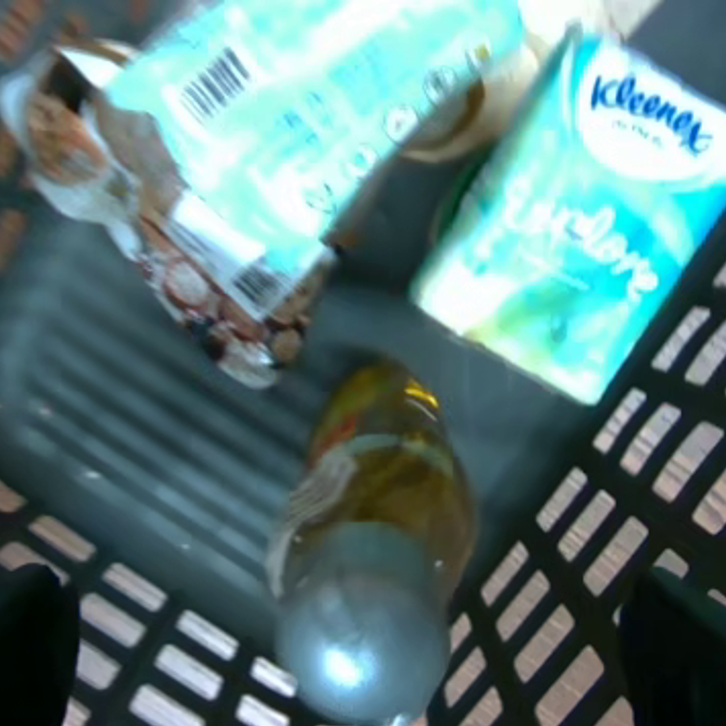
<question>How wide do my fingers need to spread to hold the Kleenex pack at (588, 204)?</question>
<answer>I'd put it at 51 millimetres.</answer>
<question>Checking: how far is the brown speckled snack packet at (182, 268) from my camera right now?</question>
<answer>252 millimetres, roughly.</answer>
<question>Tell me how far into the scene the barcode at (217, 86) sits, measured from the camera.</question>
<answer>Roughly 206 millimetres.</answer>
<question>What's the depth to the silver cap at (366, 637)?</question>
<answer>The silver cap at (366, 637) sits about 105 millimetres away.</answer>
